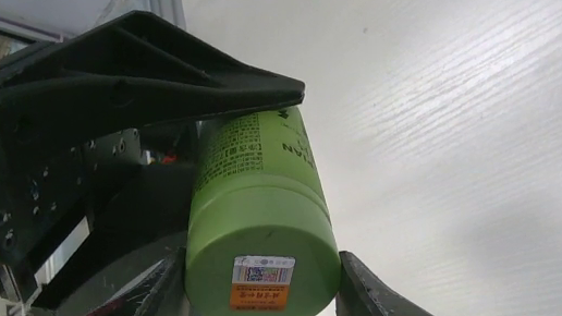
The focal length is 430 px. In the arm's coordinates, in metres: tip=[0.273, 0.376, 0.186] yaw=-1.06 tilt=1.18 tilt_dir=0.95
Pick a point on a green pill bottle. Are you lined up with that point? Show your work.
Green pill bottle: pixel (261, 256)
Spot straight below the gripper: (459, 258)
Gap right in the picture ≈ 0.019 m (measured in the arm's xy plane; from this camera angle, the point appears left of the landing spot)
Gap up in the picture ≈ 0.002 m
Picture right, in the arm's axes = (cos(yaw), sin(yaw)) = (cos(-1.06), sin(-1.06)) = (0.489, -0.872)
Picture up, in the arm's axes = (-sin(yaw), cos(yaw)) = (0.872, 0.489)
Move = gap right · picture right + gap up · picture up = 0.019 · (0.489, -0.872) + 0.002 · (0.872, 0.489) = (0.011, -0.016) m
New position = tip + move = (0.273, 0.376) + (0.011, -0.016) = (0.284, 0.360) m
Length of the move = √(0.011² + (-0.016)²) = 0.019 m
Lined up (within 0.02 m)? 0.019 < 0.02, so yes
